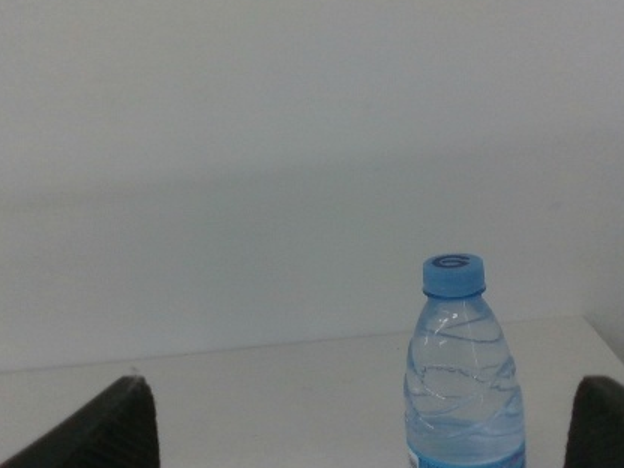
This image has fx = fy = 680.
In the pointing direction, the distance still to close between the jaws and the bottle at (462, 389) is 20.6 centimetres.
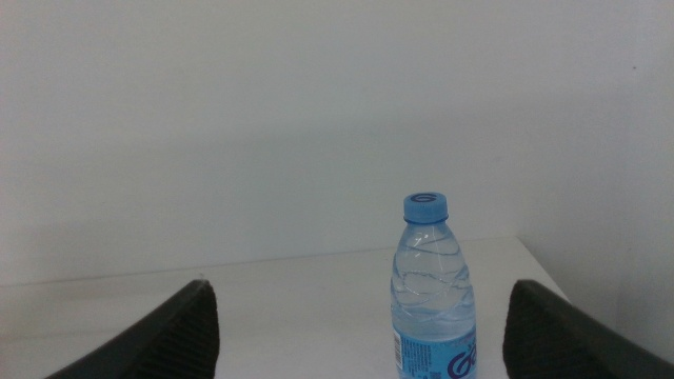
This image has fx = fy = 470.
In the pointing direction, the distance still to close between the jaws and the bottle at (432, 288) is 20.5 centimetres.
